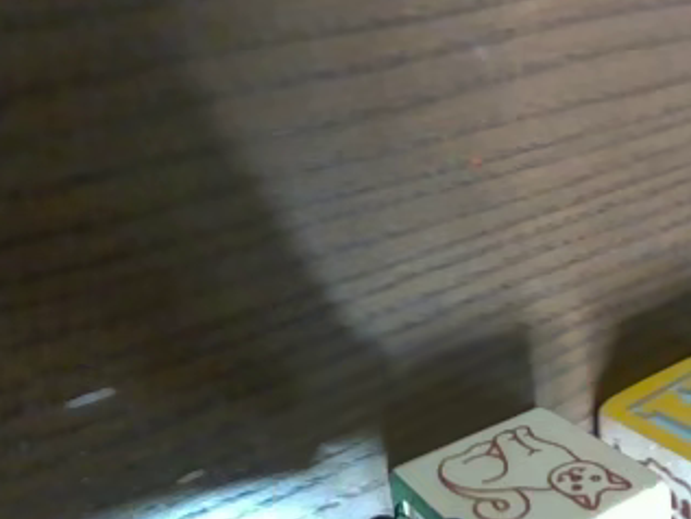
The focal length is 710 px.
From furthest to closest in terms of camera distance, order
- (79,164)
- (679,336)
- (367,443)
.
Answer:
(679,336)
(367,443)
(79,164)

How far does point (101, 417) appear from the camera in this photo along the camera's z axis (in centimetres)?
9.2

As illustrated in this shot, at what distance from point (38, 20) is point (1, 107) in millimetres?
10

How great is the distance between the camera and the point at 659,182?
12.5 cm

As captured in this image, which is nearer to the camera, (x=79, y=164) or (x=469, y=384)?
(x=79, y=164)

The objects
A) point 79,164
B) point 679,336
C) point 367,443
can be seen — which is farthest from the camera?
point 679,336

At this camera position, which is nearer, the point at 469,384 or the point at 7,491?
the point at 7,491

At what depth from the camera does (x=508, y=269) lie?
0.376 feet

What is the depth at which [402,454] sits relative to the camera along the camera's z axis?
0.113 m

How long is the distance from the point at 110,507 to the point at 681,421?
92 millimetres

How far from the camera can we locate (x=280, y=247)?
9.8 cm

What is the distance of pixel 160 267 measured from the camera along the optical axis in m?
0.092

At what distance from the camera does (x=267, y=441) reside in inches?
4.04

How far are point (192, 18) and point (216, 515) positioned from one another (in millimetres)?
67

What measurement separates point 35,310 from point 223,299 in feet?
0.073

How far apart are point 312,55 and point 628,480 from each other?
0.074 meters

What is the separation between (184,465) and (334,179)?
0.044 m

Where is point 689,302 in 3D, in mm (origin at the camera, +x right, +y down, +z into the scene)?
(69, 8, 135)

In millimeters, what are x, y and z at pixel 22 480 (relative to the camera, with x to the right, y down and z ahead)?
(-40, 28, 90)

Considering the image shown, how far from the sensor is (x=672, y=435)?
0.373ft

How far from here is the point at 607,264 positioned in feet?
0.406

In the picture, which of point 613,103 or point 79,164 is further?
point 613,103

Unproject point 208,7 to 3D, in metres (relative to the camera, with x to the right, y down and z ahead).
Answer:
(-0.016, -0.030, 0.089)
